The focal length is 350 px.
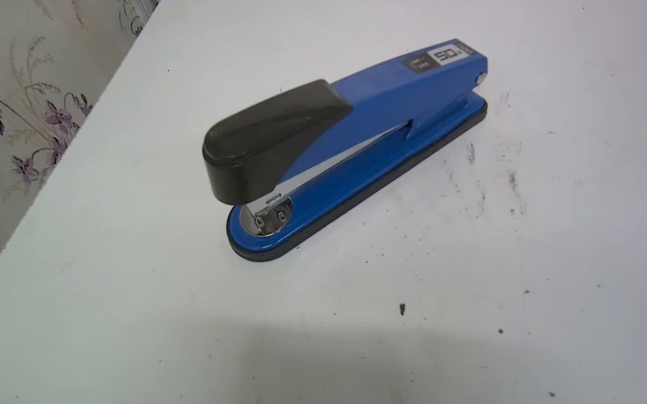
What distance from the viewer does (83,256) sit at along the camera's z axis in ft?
0.693

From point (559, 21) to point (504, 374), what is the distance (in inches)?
9.34

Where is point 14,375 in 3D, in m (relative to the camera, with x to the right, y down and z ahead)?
(-0.159, 0.084, 0.170)

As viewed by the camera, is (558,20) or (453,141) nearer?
(453,141)

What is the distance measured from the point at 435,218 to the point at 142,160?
208 millimetres

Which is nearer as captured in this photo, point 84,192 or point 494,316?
point 494,316

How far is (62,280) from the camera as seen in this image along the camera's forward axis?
20.3 centimetres

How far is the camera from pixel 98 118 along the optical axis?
1.015 feet

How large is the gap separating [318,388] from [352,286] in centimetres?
4.6

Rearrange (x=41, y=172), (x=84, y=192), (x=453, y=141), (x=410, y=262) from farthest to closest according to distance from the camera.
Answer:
1. (x=41, y=172)
2. (x=84, y=192)
3. (x=453, y=141)
4. (x=410, y=262)

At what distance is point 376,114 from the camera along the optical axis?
0.175m

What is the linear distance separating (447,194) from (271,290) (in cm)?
10.3

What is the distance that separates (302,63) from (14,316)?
0.808ft

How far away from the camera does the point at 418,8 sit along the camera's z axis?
302 mm

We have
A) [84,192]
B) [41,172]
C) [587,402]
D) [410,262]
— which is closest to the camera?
[587,402]

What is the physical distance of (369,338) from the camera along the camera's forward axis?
0.151m

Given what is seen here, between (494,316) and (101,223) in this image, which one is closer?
(494,316)

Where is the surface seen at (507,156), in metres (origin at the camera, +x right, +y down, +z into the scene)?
(0.100, -0.022, 0.195)

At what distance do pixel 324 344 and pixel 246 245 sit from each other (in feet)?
0.202

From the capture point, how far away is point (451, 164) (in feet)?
0.651

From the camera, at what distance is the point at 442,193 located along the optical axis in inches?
7.39

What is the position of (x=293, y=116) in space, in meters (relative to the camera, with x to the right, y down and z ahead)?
(-0.013, -0.033, 0.152)

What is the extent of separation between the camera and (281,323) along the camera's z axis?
161 mm
